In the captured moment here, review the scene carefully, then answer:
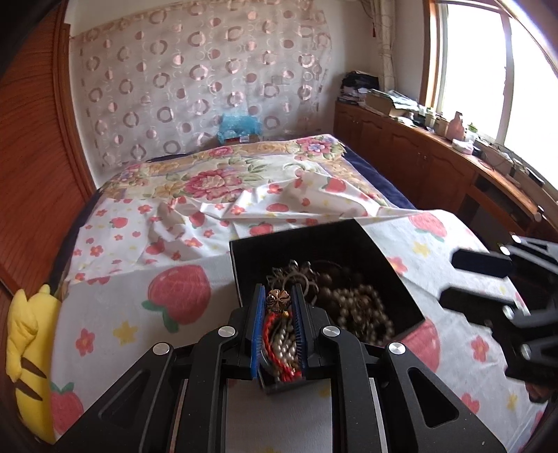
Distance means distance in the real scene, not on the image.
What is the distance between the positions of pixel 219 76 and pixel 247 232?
5.068 feet

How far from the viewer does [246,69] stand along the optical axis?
1.39m

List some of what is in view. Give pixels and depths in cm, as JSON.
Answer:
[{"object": "small bronze flower-shaped charm", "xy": [278, 300], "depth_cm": 12.6}]

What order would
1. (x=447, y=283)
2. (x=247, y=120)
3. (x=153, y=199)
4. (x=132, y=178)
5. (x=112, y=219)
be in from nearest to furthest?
1. (x=447, y=283)
2. (x=112, y=219)
3. (x=153, y=199)
4. (x=132, y=178)
5. (x=247, y=120)

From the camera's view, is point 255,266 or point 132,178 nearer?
point 255,266

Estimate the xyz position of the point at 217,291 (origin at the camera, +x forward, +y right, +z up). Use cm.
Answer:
(21.0, -6.3, -5.6)

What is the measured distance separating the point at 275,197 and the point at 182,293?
65.5cm

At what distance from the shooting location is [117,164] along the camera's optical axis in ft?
4.88

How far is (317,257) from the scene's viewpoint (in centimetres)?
21.7

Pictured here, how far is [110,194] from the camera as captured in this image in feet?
2.54

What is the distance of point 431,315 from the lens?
0.595 ft

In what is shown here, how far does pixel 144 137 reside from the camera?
1.45 m

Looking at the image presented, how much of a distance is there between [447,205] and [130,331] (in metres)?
1.50

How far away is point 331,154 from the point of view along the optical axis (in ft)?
3.75

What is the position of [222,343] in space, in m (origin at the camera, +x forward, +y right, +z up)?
(0.068, -0.020, -0.038)

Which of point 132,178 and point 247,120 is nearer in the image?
point 132,178

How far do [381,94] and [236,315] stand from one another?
179.3 centimetres

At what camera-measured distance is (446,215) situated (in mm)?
315
